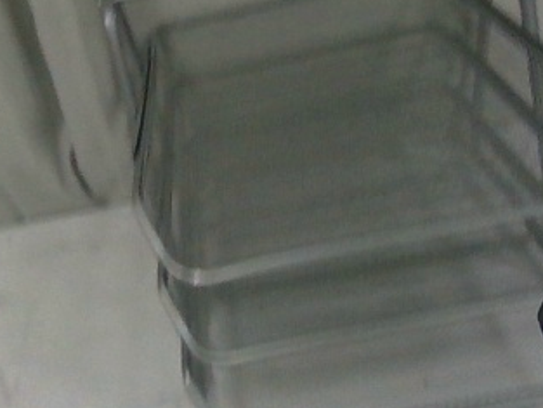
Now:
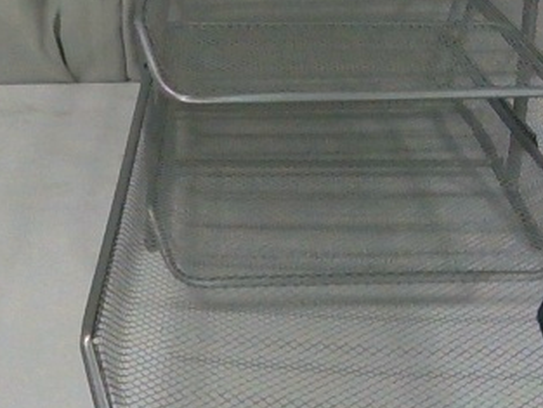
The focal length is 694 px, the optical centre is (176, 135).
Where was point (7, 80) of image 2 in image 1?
[37, 218]
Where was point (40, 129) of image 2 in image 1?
[76, 268]
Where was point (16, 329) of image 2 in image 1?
out of view
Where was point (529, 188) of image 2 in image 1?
out of view
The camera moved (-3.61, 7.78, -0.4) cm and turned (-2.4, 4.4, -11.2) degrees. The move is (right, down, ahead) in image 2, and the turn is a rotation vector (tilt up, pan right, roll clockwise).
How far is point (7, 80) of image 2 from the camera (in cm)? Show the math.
Match in image 1: (37, 218)
Lens distortion: small
With the camera's turn undone = (37, 218) rotated by (2.4, -4.4, 11.2) degrees = (-29, 156)
Parallax in y = 156 - 80 = 76 px
Pixels from centre = 156 - 135 = 21 px
Depth = (focal length × move down - pixels from centre × move ahead) / parallax = (694 × 7.78 - 21 × (-0.4)) / 76 = (5399.32 - (-8.4)) / 76 = 5407.72 / 76 = 71.2 cm
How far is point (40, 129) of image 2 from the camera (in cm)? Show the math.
Match in image 1: (76, 268)
Lens distortion: small
With the camera's turn undone = (76, 268) rotated by (2.4, -4.4, 11.2) degrees = (1, 213)
Parallax in y = 213 - 129 = 84 px
Pixels from centre = 213 - 135 = 78 px
Depth = (focal length × move down - pixels from centre × move ahead) / parallax = (694 × 7.78 - 78 × (-0.4)) / 84 = (5399.32 - (-31.2)) / 84 = 5430.52 / 84 = 64.6 cm
